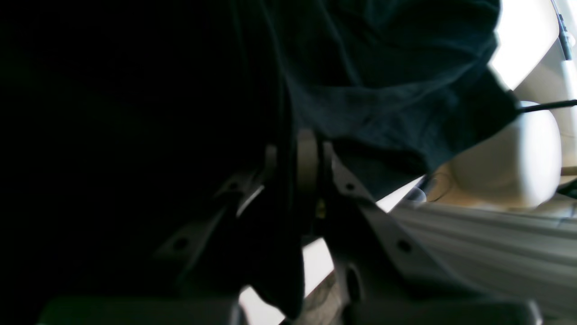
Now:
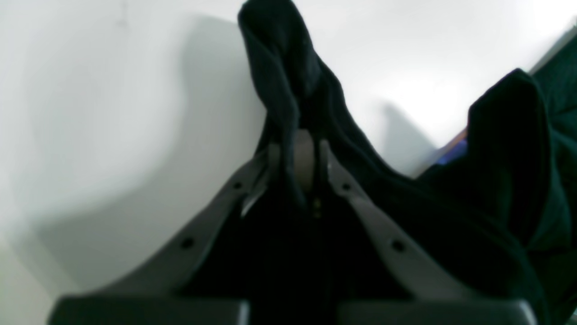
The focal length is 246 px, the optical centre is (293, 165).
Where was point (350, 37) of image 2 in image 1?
out of view
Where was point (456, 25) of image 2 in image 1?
out of view
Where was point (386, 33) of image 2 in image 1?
out of view
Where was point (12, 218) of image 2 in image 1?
out of view
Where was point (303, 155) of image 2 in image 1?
moved
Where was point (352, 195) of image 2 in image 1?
on the gripper
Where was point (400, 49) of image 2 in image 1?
out of view
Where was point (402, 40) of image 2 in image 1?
out of view
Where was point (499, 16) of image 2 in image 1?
out of view
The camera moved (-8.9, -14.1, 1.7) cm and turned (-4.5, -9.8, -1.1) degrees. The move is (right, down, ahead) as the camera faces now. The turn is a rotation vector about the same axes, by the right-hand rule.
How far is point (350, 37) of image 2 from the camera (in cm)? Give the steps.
Match in image 1: out of view, so can't triangulate
Depth by eye ≈ 12.7 cm
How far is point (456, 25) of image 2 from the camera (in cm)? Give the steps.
Match in image 1: out of view, so can't triangulate
Depth by eye ≈ 14.3 cm
